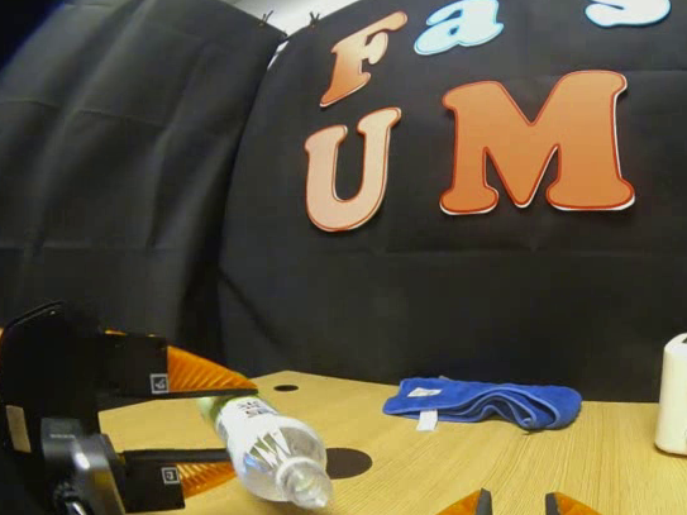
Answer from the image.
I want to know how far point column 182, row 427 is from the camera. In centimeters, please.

62.8 centimeters

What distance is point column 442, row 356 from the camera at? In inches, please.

30.6 inches

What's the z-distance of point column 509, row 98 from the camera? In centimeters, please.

70.4 centimeters

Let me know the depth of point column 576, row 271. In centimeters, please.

59.4 centimeters

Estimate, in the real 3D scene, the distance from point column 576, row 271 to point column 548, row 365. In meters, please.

0.203 meters

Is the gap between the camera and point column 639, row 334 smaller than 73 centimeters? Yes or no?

yes

